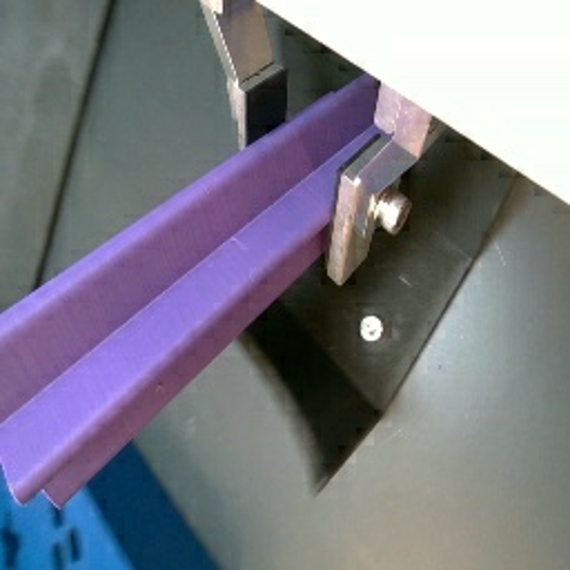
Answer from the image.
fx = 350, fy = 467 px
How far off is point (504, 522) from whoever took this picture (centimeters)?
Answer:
About 15.4 cm from the camera.
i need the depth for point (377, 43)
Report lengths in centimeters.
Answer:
Close to 7.4 cm.
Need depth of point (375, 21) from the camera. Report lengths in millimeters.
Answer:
It's about 72 mm away.
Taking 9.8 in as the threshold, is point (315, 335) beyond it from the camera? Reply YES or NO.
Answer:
NO
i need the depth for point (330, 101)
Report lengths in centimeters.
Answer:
Maybe 14.3 cm.
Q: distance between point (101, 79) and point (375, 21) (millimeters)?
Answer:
Estimated: 321 mm.
